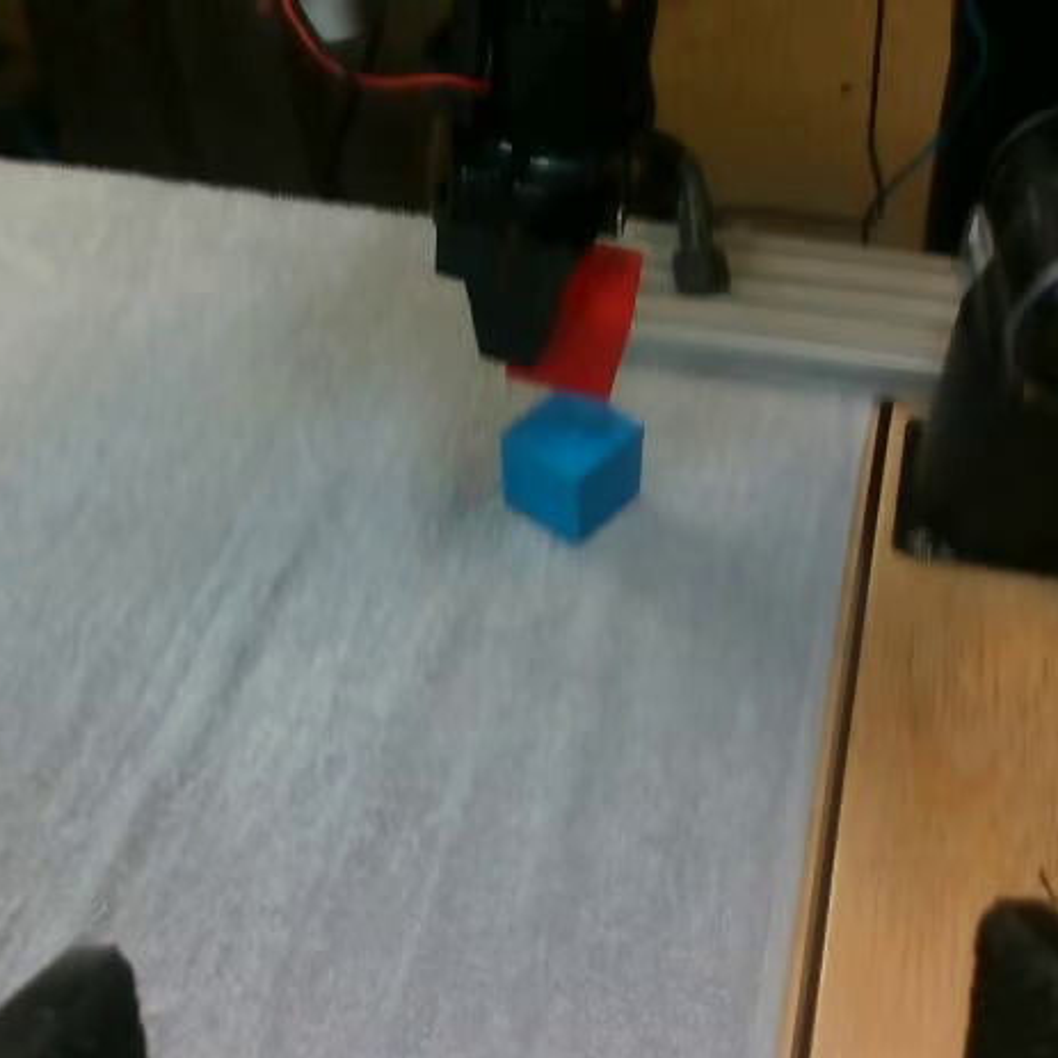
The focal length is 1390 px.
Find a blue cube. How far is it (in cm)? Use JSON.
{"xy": [572, 455], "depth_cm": 51.9}
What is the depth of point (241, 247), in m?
0.64
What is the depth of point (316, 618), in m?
0.51
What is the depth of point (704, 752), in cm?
46.4
